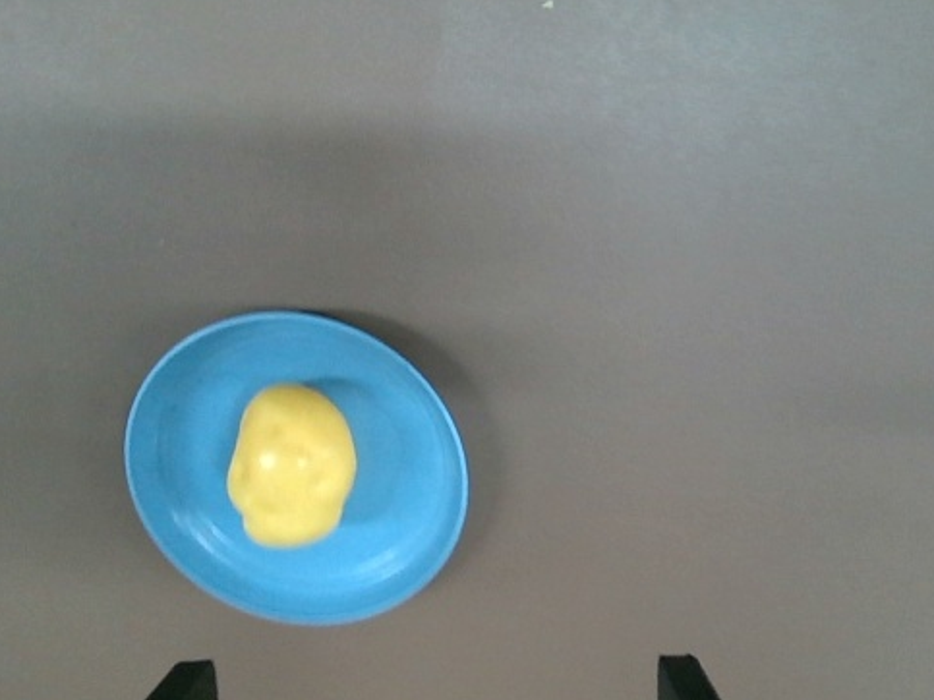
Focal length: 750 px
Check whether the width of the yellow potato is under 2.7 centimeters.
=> No
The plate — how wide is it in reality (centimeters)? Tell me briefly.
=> Somewhere near 19.7 centimeters.
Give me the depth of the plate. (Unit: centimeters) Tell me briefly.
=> Depth: 44.5 centimeters.
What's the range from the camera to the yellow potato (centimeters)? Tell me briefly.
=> About 39.0 centimeters.
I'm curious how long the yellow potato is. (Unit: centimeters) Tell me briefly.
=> 9.0 centimeters end to end.
